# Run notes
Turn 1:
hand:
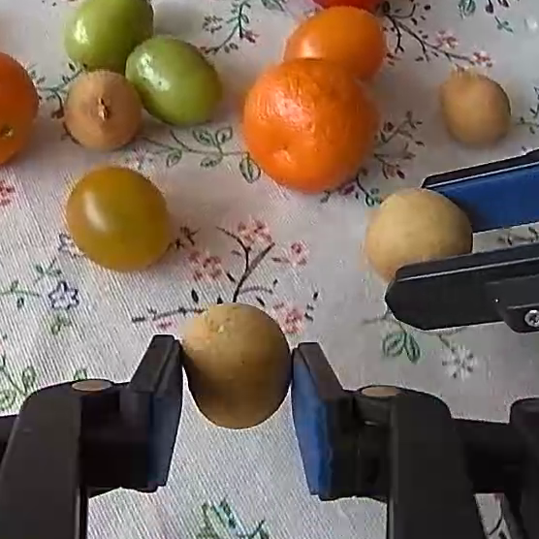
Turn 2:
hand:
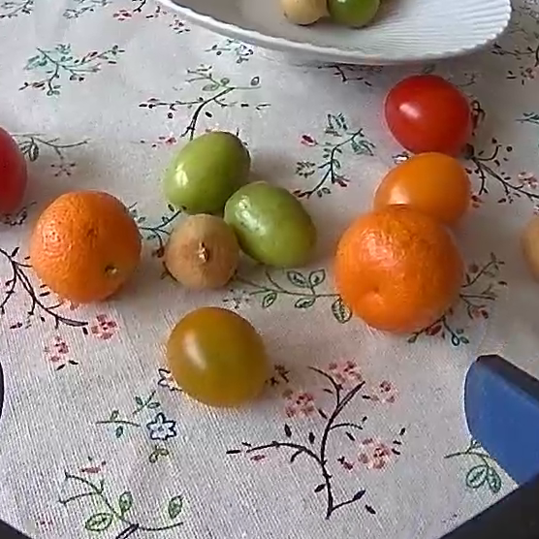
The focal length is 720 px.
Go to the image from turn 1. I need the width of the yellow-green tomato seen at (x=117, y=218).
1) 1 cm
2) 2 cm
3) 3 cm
3)
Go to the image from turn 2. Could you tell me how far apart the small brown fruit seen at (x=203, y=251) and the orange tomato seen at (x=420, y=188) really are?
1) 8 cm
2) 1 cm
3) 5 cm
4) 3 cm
1)
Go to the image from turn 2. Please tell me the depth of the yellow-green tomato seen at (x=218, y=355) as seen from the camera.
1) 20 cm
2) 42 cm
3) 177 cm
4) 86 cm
1)
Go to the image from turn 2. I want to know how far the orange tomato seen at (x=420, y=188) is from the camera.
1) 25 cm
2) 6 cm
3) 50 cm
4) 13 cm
1)
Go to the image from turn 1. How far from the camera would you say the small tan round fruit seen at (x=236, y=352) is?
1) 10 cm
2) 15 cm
2)
